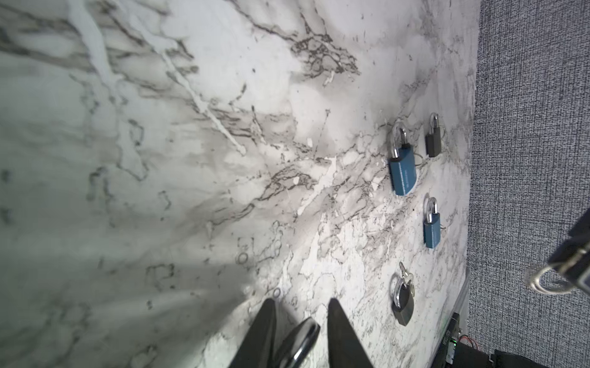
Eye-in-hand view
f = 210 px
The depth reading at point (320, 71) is thirteen centimetres.
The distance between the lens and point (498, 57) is fifty-four centimetres.
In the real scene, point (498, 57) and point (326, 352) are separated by seventy-six centimetres, point to point.
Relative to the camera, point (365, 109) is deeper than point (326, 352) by two centimetres.
